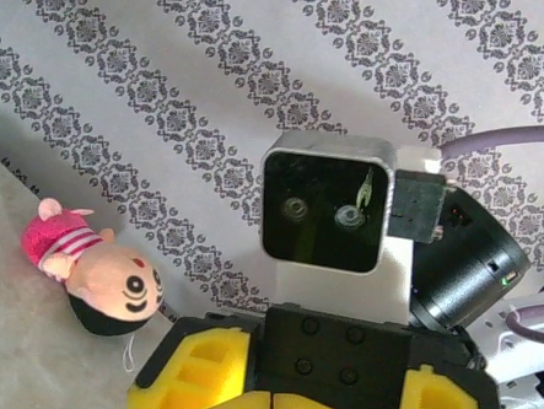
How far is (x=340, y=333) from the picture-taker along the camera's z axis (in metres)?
0.167

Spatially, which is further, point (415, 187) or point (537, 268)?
point (537, 268)

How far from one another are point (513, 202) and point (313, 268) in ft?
2.078

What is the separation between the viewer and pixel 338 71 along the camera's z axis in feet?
2.276

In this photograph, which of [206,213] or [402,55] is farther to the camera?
[206,213]

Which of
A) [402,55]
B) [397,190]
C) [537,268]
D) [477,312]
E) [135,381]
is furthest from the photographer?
[537,268]

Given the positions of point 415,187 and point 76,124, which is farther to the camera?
point 76,124

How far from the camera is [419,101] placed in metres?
0.694

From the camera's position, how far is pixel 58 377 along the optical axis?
1.512ft

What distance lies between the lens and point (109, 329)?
21.07 inches

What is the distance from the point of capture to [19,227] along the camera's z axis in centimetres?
59.5

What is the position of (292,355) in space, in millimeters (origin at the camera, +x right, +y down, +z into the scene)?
(8, 54, 171)

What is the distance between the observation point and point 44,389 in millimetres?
439

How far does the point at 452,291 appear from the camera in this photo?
22.6cm

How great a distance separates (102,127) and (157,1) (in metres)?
0.196

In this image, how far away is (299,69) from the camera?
69.6cm

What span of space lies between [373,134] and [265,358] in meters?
0.576

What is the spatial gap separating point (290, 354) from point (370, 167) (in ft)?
0.237

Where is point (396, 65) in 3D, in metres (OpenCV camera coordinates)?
(0.172, -0.191, 0.687)

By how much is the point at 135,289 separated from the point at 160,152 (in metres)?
0.264

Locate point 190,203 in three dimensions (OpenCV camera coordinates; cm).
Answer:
(-12.4, -0.1, 74.5)

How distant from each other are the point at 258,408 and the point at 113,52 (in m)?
0.716

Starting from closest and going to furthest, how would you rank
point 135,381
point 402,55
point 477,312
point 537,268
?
point 135,381
point 477,312
point 402,55
point 537,268
